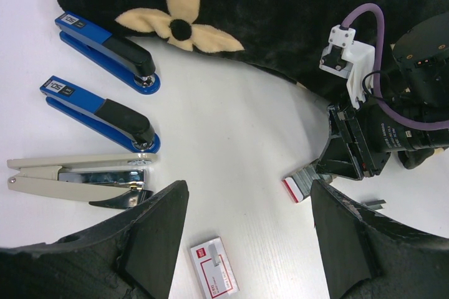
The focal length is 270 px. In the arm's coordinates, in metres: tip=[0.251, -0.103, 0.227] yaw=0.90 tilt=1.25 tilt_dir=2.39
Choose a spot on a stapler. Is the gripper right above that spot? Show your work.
Stapler: at (118, 55)
Where the gripper would land: (212, 223)
Gap right in the picture ~ -0.132 m
Gap up in the picture ~ 0.197 m
Picture right, in the arm's axes = (cos(yaw), sin(yaw)) = (cos(0.90), sin(0.90)) = (0.622, 0.783)
Picture up, in the arm's axes = (-sin(yaw), cos(yaw)) = (-0.783, 0.622)
Move = gap right * picture right + gap up * picture up = -0.132 * (0.622, 0.783) + 0.197 * (-0.783, 0.622) = (-0.236, 0.019) m
Target = tip + move = (0.251, -0.103) + (-0.236, 0.019) = (0.015, -0.084) m
Length of the move = sqrt((-0.236)**2 + 0.019**2) = 0.237 m
Lined up (within 0.02 m)? 0.237 >= 0.02, so no
